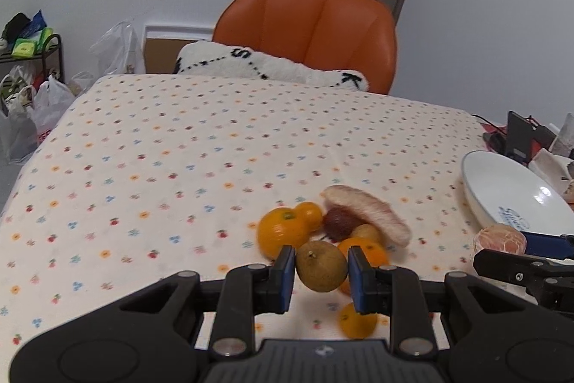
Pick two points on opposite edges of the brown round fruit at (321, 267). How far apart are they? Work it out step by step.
Real size ≈ 2.5 cm
Endpoints: (321, 241), (321, 292)
Size in the image = 292 - 241 = 51 px
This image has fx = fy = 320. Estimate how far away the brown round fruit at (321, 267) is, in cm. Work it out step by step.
Distance from the camera = focal length × real size / size in the image = 320 × 2.5 / 51 = 15.7 cm
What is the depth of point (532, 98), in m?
0.92
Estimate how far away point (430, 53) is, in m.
1.43
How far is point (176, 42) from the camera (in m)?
1.35
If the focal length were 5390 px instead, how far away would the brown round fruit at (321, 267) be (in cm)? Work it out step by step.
Distance from the camera = focal length × real size / size in the image = 5390 × 2.5 / 51 = 264.2 cm
